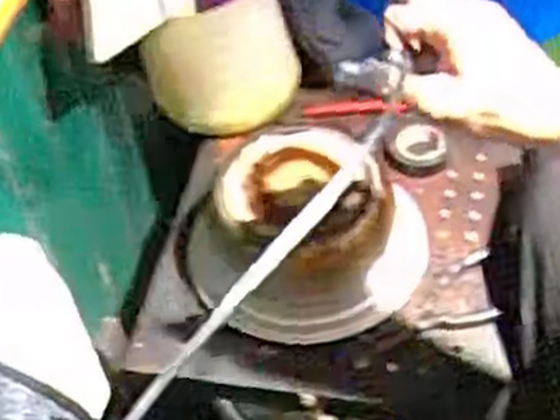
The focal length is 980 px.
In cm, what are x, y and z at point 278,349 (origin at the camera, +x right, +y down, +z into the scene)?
(-0.1, 11.3, 79.1)

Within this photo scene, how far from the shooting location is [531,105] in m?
0.538

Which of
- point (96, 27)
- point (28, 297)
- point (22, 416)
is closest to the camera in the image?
point (22, 416)

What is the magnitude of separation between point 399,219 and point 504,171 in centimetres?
15.3

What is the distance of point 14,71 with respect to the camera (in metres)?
0.792

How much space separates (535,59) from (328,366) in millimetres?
334

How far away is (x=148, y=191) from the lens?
3.261ft

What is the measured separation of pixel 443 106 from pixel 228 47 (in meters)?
0.384

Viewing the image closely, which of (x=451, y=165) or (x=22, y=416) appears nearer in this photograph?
(x=22, y=416)

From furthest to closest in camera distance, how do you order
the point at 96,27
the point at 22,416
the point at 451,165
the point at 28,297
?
the point at 451,165, the point at 96,27, the point at 28,297, the point at 22,416

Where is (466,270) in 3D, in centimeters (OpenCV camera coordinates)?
(16.0, 5.2, 83.0)

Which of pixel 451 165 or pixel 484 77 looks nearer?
pixel 484 77

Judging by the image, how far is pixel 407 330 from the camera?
79.5cm

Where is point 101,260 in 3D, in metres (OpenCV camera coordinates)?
(-0.179, 0.052, 0.988)

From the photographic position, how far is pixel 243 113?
94.5 centimetres

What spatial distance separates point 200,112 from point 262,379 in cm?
27.2

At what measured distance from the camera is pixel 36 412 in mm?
513

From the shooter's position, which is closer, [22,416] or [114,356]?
[22,416]

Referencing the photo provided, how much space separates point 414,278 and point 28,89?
1.172ft

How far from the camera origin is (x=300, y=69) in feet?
3.179

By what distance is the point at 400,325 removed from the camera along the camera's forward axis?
0.796m

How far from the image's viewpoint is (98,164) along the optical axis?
0.928 metres

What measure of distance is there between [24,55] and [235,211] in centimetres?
20.7
